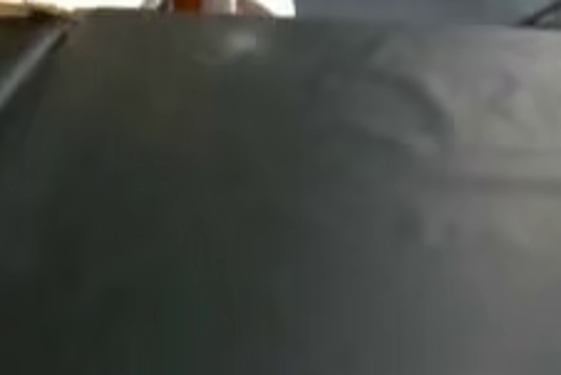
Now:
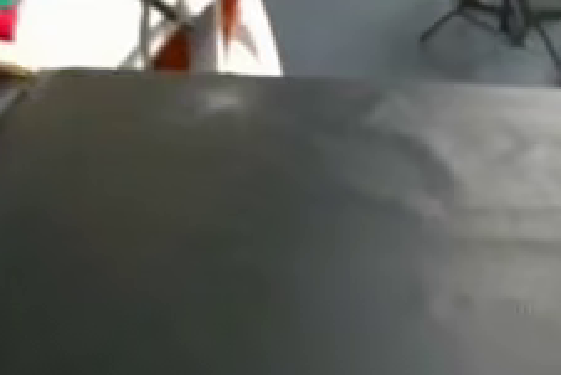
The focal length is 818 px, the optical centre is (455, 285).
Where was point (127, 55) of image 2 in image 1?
out of view
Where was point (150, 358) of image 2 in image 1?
[197, 276]
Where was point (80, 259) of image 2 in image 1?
[132, 191]
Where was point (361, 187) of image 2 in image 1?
[367, 127]
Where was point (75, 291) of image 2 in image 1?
[131, 219]
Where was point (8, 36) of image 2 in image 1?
out of view
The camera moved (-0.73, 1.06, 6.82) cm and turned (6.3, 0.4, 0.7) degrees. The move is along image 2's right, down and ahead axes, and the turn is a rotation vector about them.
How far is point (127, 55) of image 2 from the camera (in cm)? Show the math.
Same point in image 1: out of view, so can't triangulate
Estimated depth ~ 62.4 cm
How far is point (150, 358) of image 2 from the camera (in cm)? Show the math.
Same point in image 1: (197, 276)
Lens distortion: small
Corrected for the turn = (197, 276) rotated by (-6.3, -0.4, -0.7) degrees = (190, 370)
Shift in x = 190 - 150 = 40 px
Pixels from centre = 190 - 455 = -265 px
Depth = (focal length * move right - pixels from centre * move ahead) / shift = (818 * (-0.73) - (-265) * 6.82) / 40 = (-597.14 - (-1807.3)) / 40 = 1210.16 / 40 = 30.3 cm
